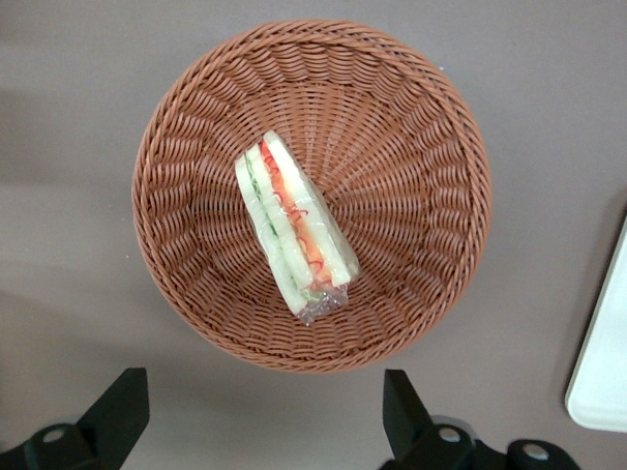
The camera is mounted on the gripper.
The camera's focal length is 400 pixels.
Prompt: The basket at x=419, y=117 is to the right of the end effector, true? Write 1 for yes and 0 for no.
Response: 1

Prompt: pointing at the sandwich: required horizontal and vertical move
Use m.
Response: right: 0.010 meters, up: 0.048 meters

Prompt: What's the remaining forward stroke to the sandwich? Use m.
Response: 0.129 meters

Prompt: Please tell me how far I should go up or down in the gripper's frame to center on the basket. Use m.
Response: up: 0.128 meters

